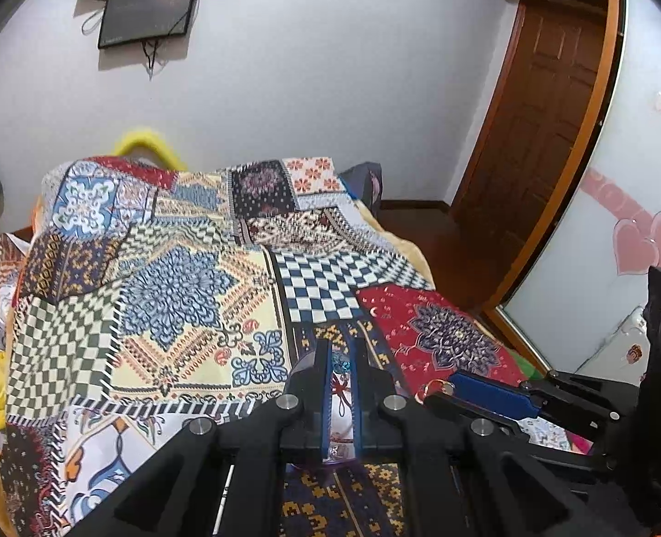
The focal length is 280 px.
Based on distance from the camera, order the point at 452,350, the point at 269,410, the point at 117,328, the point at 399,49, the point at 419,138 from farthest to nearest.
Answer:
1. the point at 419,138
2. the point at 399,49
3. the point at 452,350
4. the point at 117,328
5. the point at 269,410

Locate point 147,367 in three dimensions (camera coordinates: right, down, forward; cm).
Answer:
(-16.2, 8.5, 19.9)

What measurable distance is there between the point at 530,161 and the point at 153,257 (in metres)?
1.915

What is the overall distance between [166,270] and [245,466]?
11.01 inches

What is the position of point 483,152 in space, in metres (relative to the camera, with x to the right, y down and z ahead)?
(1.079, -0.838, 1.685)

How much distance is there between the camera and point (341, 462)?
0.159m

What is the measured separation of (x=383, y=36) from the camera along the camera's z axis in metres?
1.084

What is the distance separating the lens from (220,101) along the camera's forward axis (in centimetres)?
103.5

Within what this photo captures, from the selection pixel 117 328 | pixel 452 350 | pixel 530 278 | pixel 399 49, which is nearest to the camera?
pixel 117 328

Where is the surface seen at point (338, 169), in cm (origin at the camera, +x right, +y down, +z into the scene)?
(4.4, -57.1, 156.7)

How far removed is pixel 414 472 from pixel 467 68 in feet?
6.900

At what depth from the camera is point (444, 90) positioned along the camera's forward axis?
4.704 ft

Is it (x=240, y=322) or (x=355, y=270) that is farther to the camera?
(x=355, y=270)

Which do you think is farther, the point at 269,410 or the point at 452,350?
the point at 452,350

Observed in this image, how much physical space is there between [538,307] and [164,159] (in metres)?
1.760

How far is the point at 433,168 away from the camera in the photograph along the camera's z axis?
185.7cm

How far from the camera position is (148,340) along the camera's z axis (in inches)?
8.57

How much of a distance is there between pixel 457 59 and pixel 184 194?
1.781 m

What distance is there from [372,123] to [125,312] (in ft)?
5.083

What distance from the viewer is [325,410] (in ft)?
0.249

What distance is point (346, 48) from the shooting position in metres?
1.077

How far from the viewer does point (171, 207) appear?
44.5cm

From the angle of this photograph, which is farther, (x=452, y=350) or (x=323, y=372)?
(x=452, y=350)
